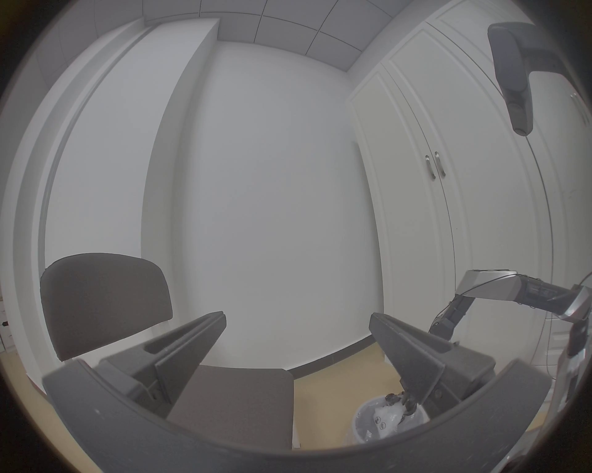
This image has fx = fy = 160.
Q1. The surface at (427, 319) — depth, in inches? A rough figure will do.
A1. About 22 in.

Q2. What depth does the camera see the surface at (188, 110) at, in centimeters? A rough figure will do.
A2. About 71 cm.

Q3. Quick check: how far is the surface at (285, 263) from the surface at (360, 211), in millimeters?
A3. About 661 mm.

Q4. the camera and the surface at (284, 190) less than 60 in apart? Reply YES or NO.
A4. YES.

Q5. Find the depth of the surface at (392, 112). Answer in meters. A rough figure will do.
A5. About 0.61 m.

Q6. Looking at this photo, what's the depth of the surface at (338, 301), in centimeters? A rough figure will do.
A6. About 93 cm.

